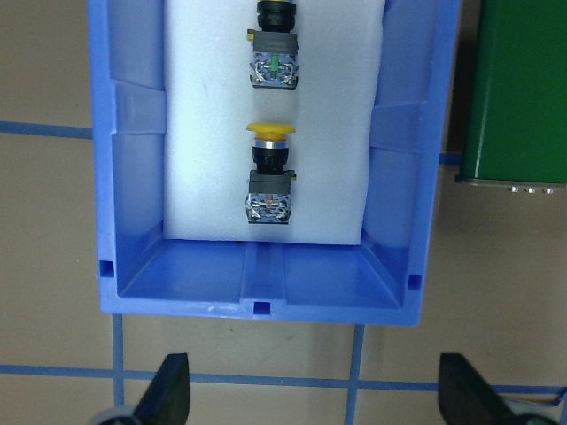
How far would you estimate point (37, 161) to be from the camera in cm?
36.5

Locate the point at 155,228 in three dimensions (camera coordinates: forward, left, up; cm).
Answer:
(32.6, 10.3, -1.2)

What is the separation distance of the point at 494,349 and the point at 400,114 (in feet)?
0.971

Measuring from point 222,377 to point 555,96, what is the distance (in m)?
0.385

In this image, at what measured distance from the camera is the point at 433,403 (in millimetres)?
439

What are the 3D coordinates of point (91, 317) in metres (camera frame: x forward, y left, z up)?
(0.398, 0.188, -0.100)

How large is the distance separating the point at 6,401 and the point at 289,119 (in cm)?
40.0

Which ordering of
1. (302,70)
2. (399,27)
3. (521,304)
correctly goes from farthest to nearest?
(521,304)
(302,70)
(399,27)

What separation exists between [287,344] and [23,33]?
368 mm

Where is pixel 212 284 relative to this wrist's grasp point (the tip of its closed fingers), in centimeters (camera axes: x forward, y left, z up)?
(12.2, 6.3, 0.9)

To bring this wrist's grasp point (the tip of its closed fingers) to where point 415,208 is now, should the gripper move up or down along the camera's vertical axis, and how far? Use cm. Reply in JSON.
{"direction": "up", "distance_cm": 6.1}

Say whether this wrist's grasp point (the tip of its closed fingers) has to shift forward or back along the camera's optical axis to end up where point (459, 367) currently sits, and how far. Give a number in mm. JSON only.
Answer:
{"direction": "back", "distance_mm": 27}

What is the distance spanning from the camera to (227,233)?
35.3cm

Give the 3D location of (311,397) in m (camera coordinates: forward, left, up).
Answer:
(0.430, -0.027, -0.192)

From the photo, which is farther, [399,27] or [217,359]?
[217,359]

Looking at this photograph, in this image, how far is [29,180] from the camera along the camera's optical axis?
1.208ft

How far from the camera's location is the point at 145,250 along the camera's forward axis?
0.304 meters

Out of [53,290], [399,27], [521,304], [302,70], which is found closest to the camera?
[399,27]

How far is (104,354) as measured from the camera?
407 mm

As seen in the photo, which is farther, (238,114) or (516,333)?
(516,333)

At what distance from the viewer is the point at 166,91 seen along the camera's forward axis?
32.7cm

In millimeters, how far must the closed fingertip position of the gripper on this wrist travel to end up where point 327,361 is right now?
280

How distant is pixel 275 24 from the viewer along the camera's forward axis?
0.294m

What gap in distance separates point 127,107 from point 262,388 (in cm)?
31.1

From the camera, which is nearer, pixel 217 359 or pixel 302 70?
pixel 302 70

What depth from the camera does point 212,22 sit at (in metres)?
0.318

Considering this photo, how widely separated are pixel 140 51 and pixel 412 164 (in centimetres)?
19.1
